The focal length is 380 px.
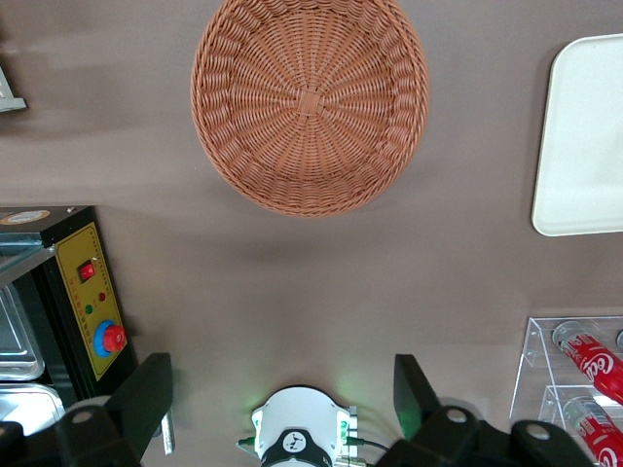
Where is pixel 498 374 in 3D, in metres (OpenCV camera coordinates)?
(0.333, 0.244, 0.677)

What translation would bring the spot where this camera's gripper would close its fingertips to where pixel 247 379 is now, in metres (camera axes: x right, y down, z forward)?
(-0.112, 0.213, 0.544)

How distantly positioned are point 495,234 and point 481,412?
36.3 centimetres

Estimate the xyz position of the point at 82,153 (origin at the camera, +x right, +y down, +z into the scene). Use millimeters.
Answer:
(-343, -127, 555)

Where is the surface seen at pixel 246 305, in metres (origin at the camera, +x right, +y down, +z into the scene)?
(-0.115, 0.113, 0.643)

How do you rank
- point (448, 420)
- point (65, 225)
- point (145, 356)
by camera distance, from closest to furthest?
point (448, 420)
point (65, 225)
point (145, 356)

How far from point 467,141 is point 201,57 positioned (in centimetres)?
36.6

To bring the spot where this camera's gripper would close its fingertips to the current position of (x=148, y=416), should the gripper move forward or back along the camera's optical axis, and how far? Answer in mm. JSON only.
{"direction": "back", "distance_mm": 36}

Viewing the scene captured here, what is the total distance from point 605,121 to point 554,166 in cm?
8.1

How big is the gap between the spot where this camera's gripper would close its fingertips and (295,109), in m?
0.409

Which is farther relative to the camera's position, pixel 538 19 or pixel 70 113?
pixel 70 113

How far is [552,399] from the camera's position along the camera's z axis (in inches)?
25.81

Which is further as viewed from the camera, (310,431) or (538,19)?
(310,431)

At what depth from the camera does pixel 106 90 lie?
0.520m

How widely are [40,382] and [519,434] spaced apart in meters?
0.699

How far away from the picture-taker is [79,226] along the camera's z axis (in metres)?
0.546

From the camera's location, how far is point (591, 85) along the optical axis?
1.605 feet

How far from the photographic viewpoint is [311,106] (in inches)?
19.73

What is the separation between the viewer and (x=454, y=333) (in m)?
0.647

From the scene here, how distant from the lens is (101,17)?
486mm

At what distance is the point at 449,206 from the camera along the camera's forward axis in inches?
22.09

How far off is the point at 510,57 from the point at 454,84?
0.075 metres

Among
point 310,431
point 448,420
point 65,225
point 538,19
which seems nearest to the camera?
point 448,420

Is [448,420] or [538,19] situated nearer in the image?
[448,420]

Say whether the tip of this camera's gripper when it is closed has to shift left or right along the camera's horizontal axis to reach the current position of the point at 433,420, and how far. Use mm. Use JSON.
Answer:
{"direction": "right", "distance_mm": 45}

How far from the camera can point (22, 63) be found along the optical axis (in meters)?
0.512

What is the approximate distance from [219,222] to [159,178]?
0.359 ft
